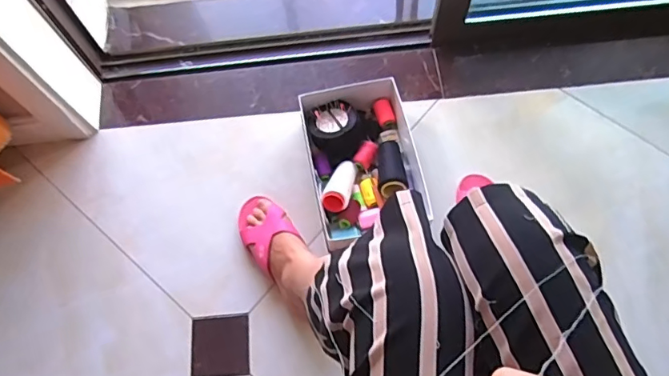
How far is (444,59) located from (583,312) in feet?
2.612

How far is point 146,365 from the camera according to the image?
0.855m

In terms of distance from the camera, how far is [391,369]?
14.93 inches

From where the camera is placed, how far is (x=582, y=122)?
0.999 metres

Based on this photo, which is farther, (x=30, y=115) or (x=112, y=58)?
(x=112, y=58)

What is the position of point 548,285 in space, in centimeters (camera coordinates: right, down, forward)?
(15.6, 7.1, 37.0)

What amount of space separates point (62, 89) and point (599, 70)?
1052mm

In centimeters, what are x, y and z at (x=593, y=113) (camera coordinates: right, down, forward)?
(51.3, -14.8, 100.6)

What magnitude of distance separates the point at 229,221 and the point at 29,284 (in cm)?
37.3

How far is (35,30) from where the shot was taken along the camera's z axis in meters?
0.857

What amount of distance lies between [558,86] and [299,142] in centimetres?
54.1

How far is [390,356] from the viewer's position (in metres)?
0.382

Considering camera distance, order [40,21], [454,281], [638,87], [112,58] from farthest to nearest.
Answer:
[112,58], [638,87], [40,21], [454,281]

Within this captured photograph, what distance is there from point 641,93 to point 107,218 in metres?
1.054

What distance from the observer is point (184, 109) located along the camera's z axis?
41.46 inches

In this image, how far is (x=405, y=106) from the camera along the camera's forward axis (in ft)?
3.406

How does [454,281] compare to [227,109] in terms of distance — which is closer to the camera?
[454,281]

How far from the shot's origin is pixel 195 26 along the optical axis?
1115 millimetres

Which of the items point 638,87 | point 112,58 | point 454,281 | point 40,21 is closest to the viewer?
point 454,281

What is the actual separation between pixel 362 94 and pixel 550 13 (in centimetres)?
47.8

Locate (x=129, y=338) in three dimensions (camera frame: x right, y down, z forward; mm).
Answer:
(-354, 260, 875)

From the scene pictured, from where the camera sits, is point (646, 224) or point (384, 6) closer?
point (646, 224)

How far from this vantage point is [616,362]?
36.3cm
